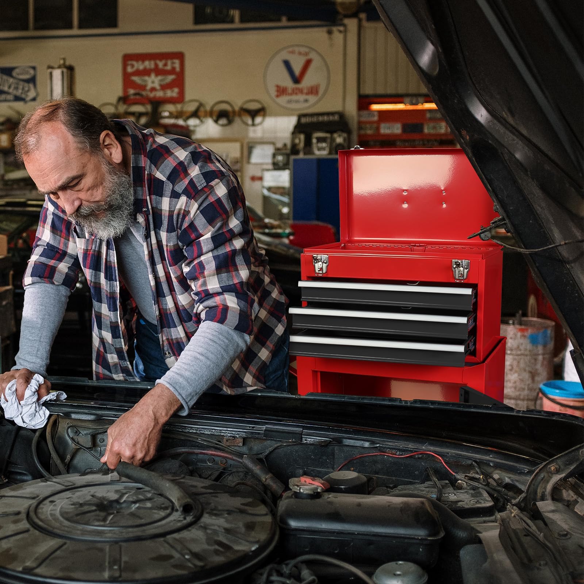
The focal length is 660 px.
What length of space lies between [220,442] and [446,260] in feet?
3.21

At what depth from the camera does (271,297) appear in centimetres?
201

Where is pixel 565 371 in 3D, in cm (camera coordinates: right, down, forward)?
(136, 39, 329)

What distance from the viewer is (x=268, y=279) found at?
2.01 m

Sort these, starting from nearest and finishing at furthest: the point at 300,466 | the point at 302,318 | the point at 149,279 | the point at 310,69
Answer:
the point at 300,466, the point at 149,279, the point at 302,318, the point at 310,69

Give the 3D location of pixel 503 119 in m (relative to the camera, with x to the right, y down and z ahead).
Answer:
(0.30, -0.25, 0.95)

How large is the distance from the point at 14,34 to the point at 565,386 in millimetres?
10786

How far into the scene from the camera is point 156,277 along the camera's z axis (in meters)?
1.73

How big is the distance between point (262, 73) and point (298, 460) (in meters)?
9.63

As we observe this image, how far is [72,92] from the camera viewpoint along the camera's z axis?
24.2ft

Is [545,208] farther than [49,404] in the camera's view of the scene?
No

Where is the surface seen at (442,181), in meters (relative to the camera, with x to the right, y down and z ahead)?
(0.52, -0.38, 2.30)

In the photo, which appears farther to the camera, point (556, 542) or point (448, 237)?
point (448, 237)

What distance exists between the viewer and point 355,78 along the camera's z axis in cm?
1010

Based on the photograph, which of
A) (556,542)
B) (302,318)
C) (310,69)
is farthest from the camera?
(310,69)

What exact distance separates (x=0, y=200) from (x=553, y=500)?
453 centimetres

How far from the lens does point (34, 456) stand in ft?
4.55

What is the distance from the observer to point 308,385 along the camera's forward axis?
2238 millimetres

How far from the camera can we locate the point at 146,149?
67.9 inches

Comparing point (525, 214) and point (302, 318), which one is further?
point (302, 318)

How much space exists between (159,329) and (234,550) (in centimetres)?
98

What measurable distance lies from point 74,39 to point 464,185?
32.5ft

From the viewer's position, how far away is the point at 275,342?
6.67 ft
